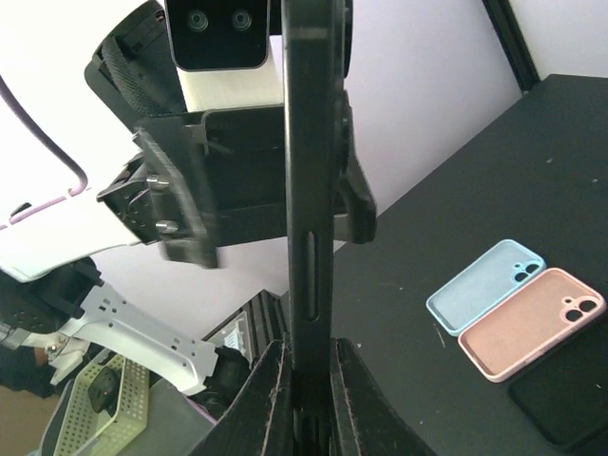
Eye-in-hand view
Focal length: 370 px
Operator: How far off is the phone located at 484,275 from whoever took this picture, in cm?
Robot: Approx. 51.2cm
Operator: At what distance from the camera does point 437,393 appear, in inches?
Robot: Approx. 17.7in
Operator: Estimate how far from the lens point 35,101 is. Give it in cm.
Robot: Approx. 61.0cm
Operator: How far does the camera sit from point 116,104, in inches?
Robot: Approx. 9.7in
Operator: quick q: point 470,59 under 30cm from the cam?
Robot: No
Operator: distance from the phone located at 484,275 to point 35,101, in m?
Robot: Approx. 0.755m
